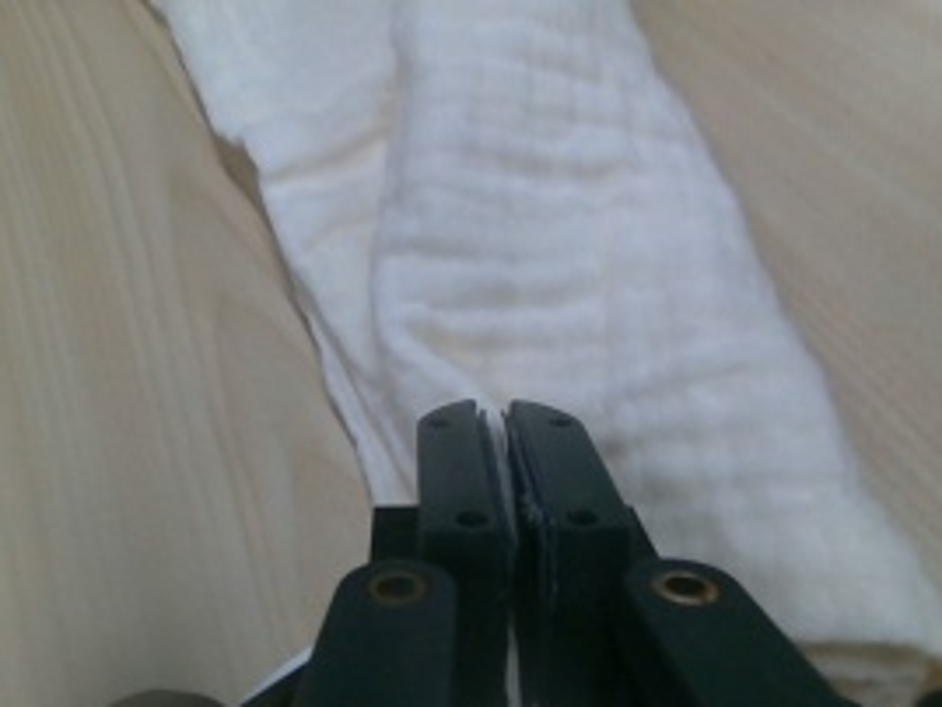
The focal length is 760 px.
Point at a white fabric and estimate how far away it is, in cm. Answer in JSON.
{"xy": [506, 215], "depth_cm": 13.4}
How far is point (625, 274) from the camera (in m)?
0.12
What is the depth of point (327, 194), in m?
0.16
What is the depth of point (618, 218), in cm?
12.9
